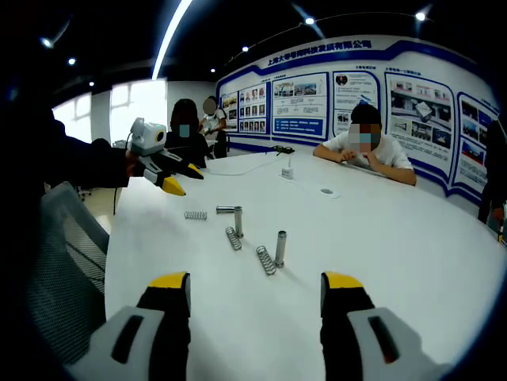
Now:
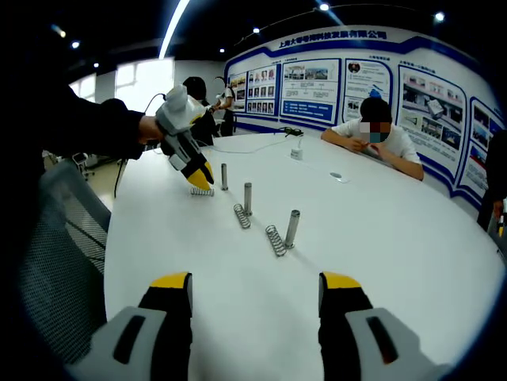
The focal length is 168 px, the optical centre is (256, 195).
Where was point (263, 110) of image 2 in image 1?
[255, 129]
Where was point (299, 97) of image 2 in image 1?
[289, 114]
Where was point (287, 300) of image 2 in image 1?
[277, 315]
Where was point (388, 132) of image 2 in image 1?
[378, 142]
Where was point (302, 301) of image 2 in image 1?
[292, 315]
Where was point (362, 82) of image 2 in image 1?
[350, 94]
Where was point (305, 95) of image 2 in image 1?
[295, 112]
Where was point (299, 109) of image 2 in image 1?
[291, 126]
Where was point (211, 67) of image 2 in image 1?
[204, 87]
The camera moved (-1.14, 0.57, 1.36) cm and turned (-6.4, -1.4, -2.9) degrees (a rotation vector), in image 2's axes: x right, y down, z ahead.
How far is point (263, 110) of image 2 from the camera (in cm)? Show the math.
In image 1: (255, 129)
Lens distortion: too large to triangulate
Depth ≈ 311.7 cm
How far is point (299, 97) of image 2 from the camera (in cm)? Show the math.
In image 1: (289, 114)
Lens distortion: too large to triangulate
Depth ≈ 231.1 cm
